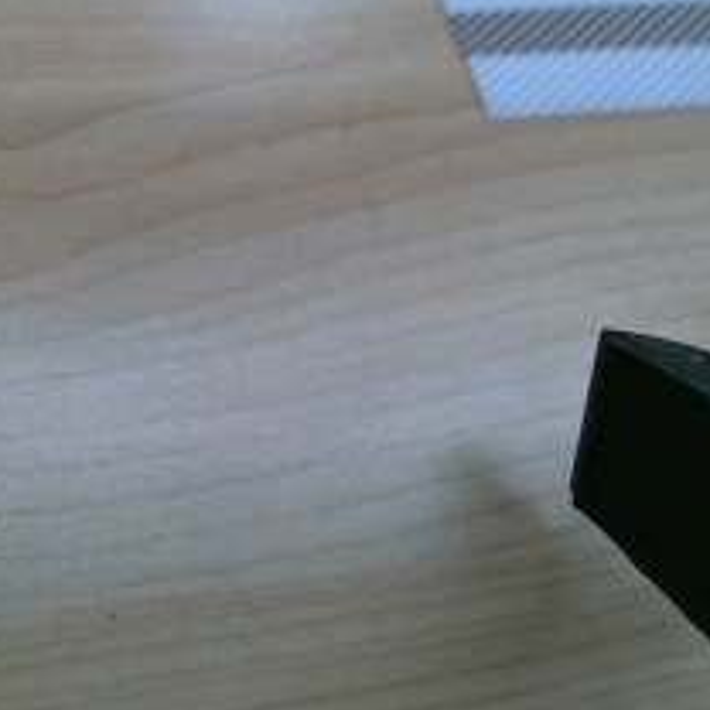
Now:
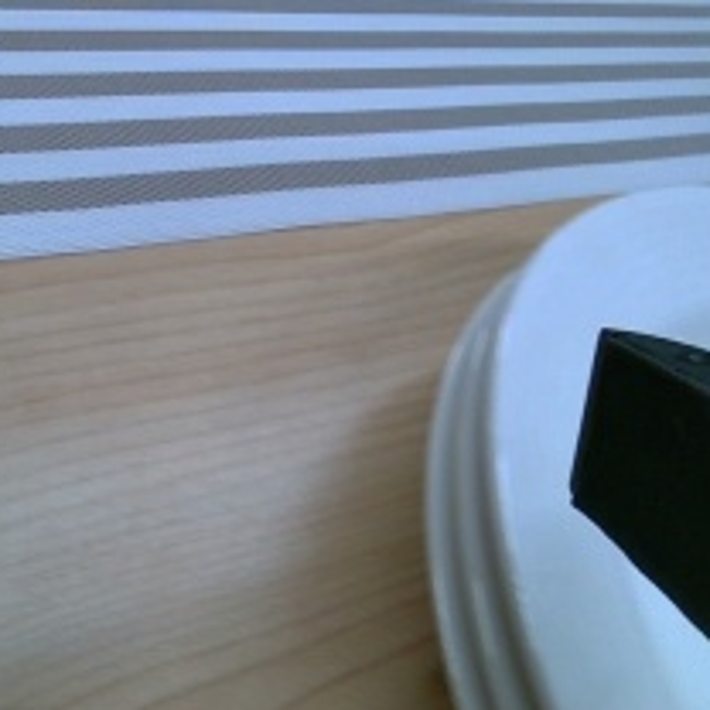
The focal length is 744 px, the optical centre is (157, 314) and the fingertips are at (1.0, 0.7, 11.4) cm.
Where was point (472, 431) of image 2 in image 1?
out of view
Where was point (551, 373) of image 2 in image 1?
out of view
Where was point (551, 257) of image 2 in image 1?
out of view
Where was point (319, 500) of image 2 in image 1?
out of view
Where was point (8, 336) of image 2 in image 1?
[649, 218]
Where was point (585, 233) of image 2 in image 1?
out of view
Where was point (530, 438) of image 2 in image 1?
out of view
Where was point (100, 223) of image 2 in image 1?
out of view
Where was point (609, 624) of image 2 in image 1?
out of view
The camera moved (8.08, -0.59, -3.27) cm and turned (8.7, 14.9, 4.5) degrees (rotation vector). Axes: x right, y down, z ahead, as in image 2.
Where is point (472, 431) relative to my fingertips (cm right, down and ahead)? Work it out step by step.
Match in image 1: out of view, so can't triangulate
Depth by eye ≈ 12.6 cm
Right of the camera = (x - centre x) · depth / focal length = (472 - 157) · 12.6 / 744 = 5.3 cm
Down from the camera = (y - centre y) · depth / focal length = (431 - 314) · 12.6 / 744 = 2.0 cm
From the fingertips = (right, down, depth) - fingertips = (5.3, 2.0, 12.6) - (1.0, 0.7, 11.4) = (4.3, 1.3, 1.2) cm
Would the fingertips close on that exact spot? maybe
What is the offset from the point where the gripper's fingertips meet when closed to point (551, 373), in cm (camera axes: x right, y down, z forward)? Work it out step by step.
Match in image 1: out of view, so can't triangulate
Depth by eye ≈ 13.3 cm
Right of the camera = (x - centre x) · depth / focal length = (551 - 157) · 13.3 / 744 = 7.0 cm
Down from the camera = (y - centre y) · depth / focal length = (373 - 314) · 13.3 / 744 = 1.1 cm
From the fingertips = (right, down, depth) - fingertips = (7.0, 1.1, 13.3) - (1.0, 0.7, 11.4) = (6.0, 0.4, 1.9) cm
Would the fingertips close on that exact spot? no
